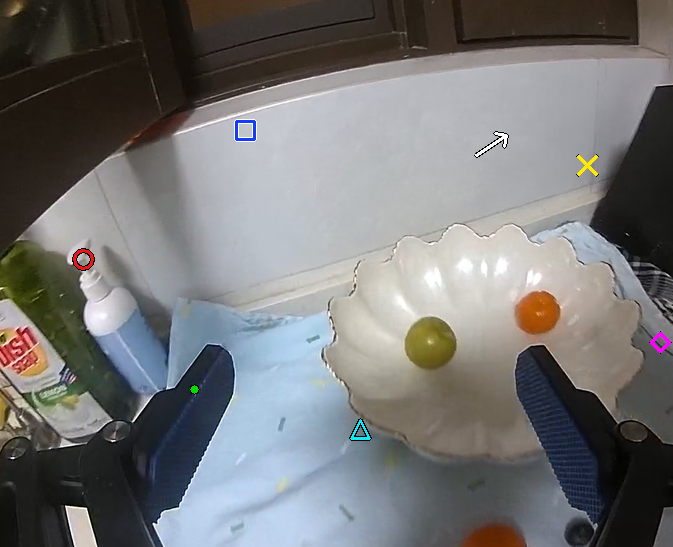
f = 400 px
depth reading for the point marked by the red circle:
32 cm.
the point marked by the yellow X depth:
46 cm.
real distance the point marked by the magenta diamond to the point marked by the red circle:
58 cm.
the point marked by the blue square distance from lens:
34 cm.
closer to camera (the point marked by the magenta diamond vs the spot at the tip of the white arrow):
The point marked by the magenta diamond.
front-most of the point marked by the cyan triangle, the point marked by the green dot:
The point marked by the green dot.
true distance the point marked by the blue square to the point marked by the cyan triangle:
29 cm.
